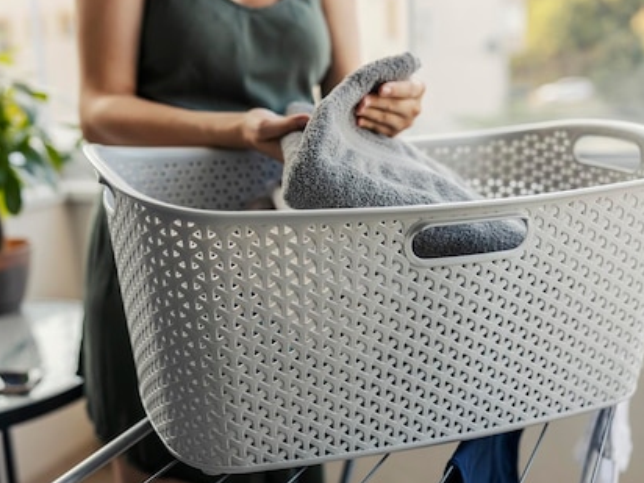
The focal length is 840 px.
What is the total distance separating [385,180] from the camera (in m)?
0.63

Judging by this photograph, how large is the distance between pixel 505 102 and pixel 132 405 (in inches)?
41.2

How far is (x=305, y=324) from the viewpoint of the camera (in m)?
0.57

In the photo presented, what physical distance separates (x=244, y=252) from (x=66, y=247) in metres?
1.58

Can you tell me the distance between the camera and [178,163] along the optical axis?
846mm

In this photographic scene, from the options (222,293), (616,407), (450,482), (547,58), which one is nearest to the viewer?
(222,293)

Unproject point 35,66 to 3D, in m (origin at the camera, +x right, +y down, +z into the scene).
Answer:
(-0.73, -0.45, 2.09)

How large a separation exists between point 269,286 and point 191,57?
1.68ft

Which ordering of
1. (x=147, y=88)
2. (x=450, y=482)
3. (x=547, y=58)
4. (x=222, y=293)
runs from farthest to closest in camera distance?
1. (x=547, y=58)
2. (x=147, y=88)
3. (x=450, y=482)
4. (x=222, y=293)

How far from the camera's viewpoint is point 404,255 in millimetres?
575

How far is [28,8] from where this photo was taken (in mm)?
2046

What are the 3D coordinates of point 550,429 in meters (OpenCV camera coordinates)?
(0.44, 0.36, 1.65)

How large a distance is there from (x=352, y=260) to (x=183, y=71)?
0.52 metres

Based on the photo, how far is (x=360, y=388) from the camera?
0.60 metres

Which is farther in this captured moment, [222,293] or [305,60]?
[305,60]

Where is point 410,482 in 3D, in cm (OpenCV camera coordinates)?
(18, 50, 179)

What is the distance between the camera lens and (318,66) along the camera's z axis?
42.3 inches

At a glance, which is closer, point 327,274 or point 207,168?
point 327,274

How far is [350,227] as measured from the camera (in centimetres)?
56

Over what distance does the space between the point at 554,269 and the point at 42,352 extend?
37.8 inches

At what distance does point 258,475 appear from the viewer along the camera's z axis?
1041mm

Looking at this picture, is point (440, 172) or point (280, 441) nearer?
point (280, 441)

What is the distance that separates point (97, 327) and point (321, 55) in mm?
440
